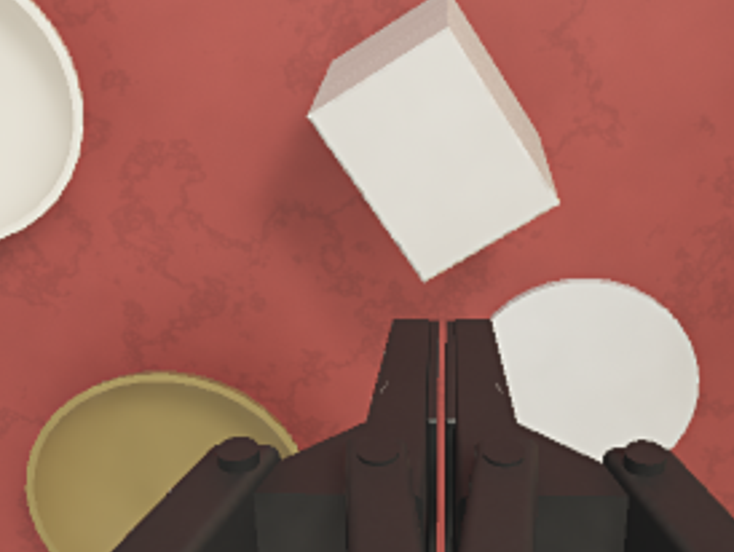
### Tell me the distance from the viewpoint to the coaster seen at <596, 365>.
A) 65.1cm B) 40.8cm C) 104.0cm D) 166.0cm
B

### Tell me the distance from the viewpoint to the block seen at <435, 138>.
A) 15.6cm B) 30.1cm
B

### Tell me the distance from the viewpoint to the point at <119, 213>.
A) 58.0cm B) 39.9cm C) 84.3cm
B

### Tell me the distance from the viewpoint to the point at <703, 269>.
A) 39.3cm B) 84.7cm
A

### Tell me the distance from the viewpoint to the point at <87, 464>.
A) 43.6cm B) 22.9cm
A

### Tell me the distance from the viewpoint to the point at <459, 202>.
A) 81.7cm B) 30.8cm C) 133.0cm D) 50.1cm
B

